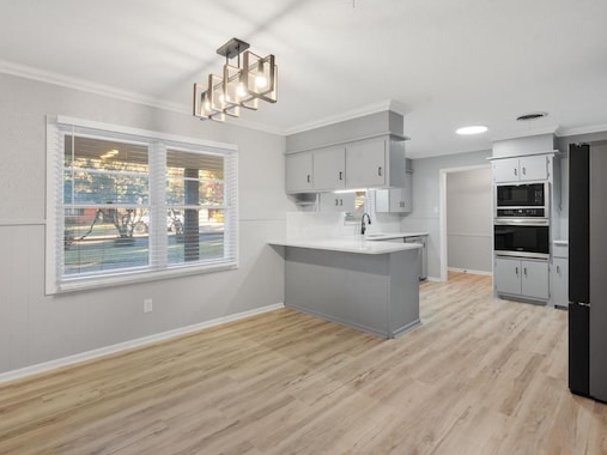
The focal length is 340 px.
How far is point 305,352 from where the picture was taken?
3.22 metres

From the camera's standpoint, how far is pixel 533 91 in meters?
3.18

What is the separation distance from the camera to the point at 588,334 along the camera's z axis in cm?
233

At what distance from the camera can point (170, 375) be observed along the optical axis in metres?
2.85

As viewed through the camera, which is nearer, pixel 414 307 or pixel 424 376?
pixel 424 376

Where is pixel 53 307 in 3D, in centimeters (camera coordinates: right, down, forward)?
(-214, 68, 299)

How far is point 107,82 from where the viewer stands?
308 cm

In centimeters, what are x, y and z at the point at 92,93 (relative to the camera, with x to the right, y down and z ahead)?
(-193, -123, 316)

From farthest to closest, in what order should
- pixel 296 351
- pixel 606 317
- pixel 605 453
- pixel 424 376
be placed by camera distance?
1. pixel 296 351
2. pixel 424 376
3. pixel 606 317
4. pixel 605 453

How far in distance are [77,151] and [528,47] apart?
3.78 meters

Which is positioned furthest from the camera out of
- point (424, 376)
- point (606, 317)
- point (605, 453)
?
point (424, 376)

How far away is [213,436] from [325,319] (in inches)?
88.6

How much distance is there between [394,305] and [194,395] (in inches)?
81.7

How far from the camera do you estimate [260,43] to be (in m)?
2.36

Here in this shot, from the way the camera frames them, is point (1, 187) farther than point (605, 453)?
Yes

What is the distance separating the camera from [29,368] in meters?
2.88

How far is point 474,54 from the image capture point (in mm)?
2445

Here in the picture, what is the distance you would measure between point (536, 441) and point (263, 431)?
1609mm

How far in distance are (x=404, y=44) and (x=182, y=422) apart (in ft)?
9.65

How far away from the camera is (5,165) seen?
276 centimetres

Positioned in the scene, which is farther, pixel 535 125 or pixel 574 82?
pixel 535 125

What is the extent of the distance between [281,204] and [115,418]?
3.03 m

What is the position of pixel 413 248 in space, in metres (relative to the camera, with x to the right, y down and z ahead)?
(1.25, 0.24, 3.78)
